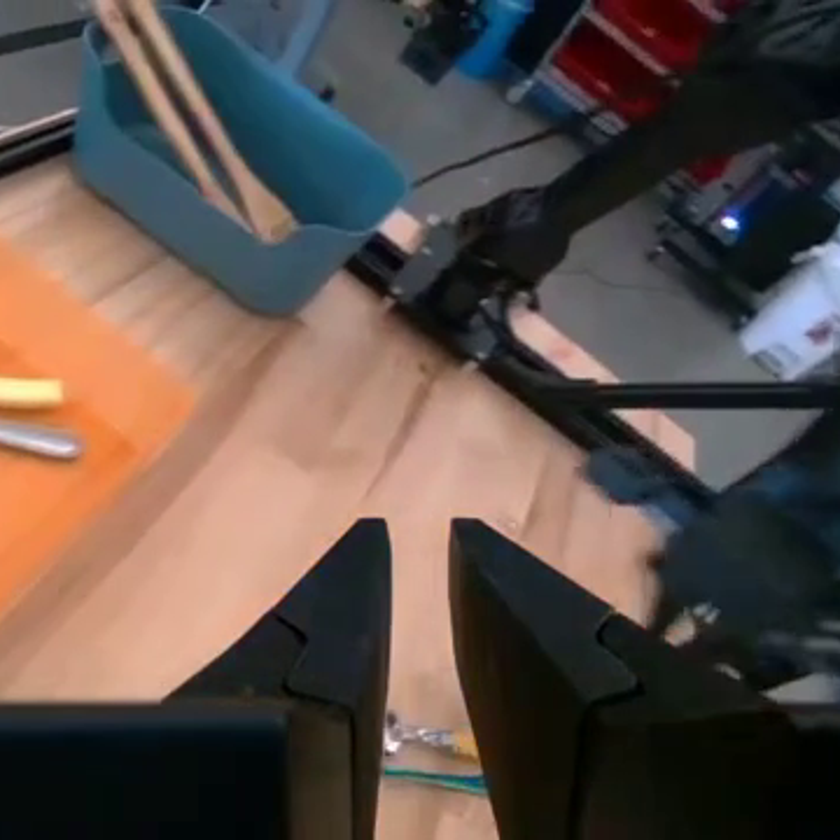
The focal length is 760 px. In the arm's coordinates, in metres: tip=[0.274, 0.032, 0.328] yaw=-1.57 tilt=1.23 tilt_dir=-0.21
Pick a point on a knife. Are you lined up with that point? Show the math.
Knife: pixel (3, 393)
Where the gripper would land if lowered straight down: below the image
Error right in the image ≈ -0.090 m
Error up in the image ≈ 0.288 m
Image right, in the arm's axes = (cos(yaw), sin(yaw)) = (cos(-1.57), sin(-1.57)) = (0.001, -1.000)
Image up, in the arm's axes = (-sin(yaw), cos(yaw)) = (1.000, 0.001)
Move = error right · image right + error up · image up = -0.090 · (0.001, -1.000) + 0.288 · (1.000, 0.001) = (0.288, 0.090) m
New position = tip + move = (0.274, 0.032) + (0.288, 0.090) = (0.562, 0.122) m
Distance to move = √(0.288² + 0.090²) = 0.302 m
Lined up (within 0.02 m)? 0.302 ≥ 0.02, so no
